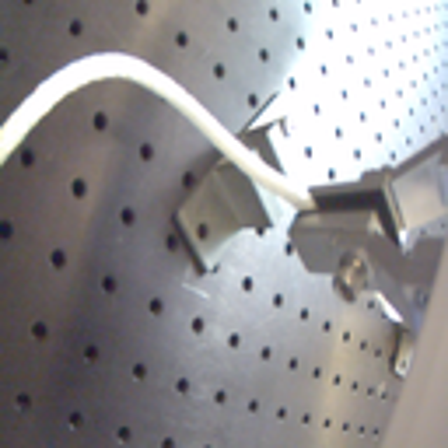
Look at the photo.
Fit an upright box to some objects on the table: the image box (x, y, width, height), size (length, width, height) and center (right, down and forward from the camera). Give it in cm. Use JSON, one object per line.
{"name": "gray metal bracket", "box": [175, 158, 105, 115], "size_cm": [3.6, 3.1, 2.8], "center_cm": [0.1, -0.3, 17.9]}

